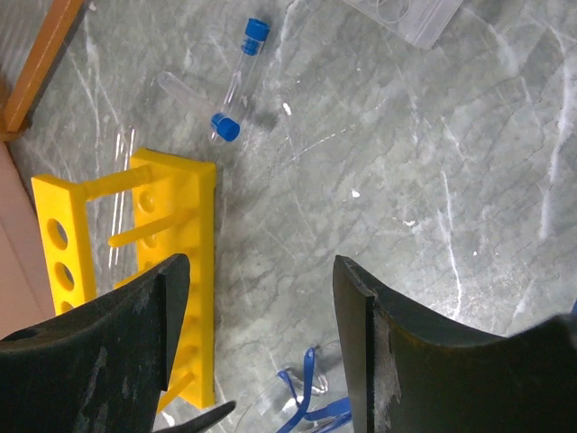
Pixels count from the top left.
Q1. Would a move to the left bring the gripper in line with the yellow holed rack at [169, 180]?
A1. yes

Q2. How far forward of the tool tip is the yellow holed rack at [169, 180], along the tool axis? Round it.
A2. Roughly 0.13 m ahead of the tips.

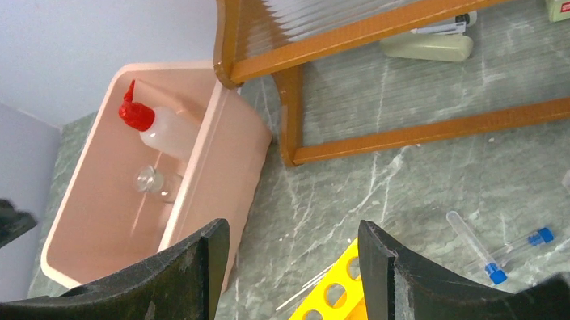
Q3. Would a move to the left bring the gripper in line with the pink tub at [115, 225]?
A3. yes

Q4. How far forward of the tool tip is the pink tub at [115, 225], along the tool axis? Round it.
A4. Roughly 0.20 m ahead of the tips.

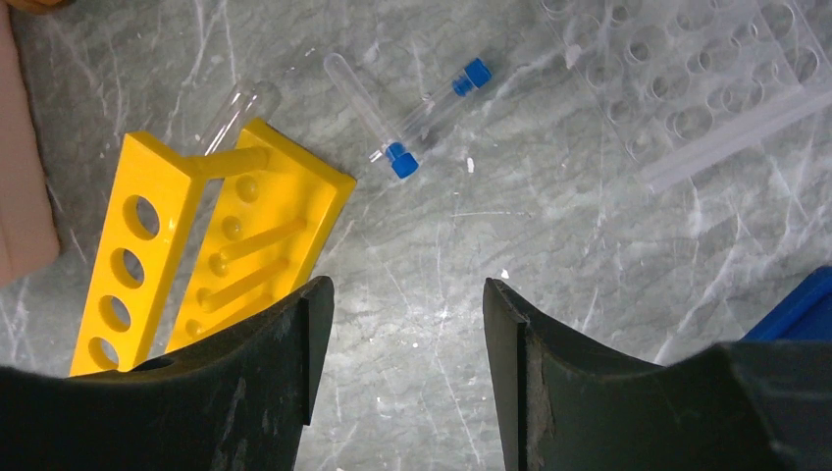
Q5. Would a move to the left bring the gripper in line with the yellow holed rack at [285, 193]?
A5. yes

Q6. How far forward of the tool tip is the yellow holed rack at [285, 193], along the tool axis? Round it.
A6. Roughly 0.11 m ahead of the tips.

